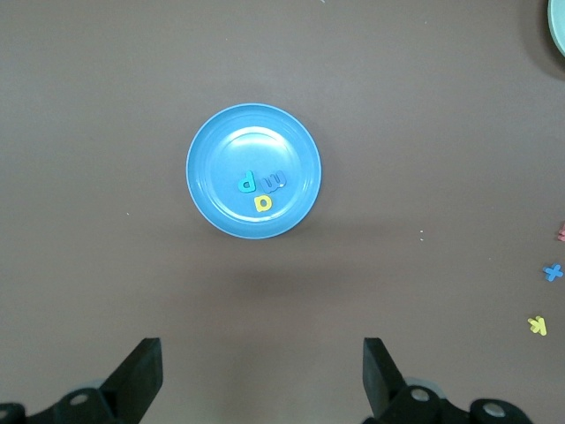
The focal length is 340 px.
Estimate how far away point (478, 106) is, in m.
0.504
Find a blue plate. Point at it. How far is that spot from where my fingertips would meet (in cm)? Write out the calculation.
Where the fingertips would meet: at (263, 345), depth ≈ 16.4 cm
Blue plate: at (253, 167), depth ≈ 51.6 cm
Ahead = object depth - fingertip depth = 51.6 - 16.4 = 35.2 cm
Right of the fingertips ≈ -3.7 cm
Down from the fingertips ≈ -13.5 cm
Total distance = √(ahead² + right² + down²) = √(35.2² + (-3.7)² + (-13.5)²) = 37.9 cm
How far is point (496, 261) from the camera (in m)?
0.549
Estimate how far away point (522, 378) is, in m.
0.586
